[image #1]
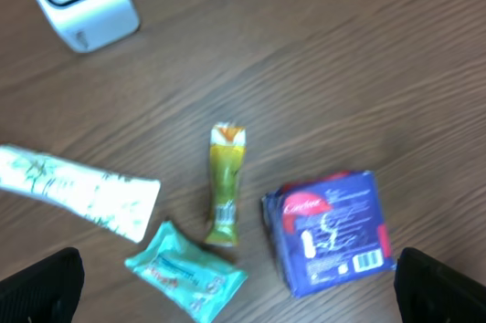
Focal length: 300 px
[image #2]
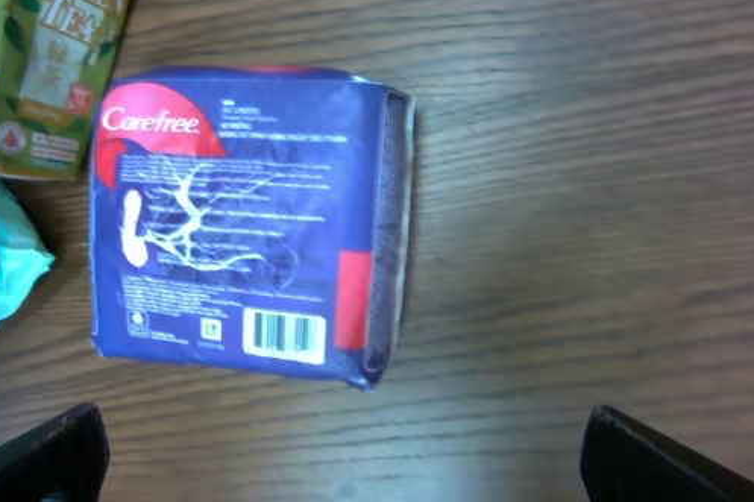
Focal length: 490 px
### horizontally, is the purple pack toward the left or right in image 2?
left

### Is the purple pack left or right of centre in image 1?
right

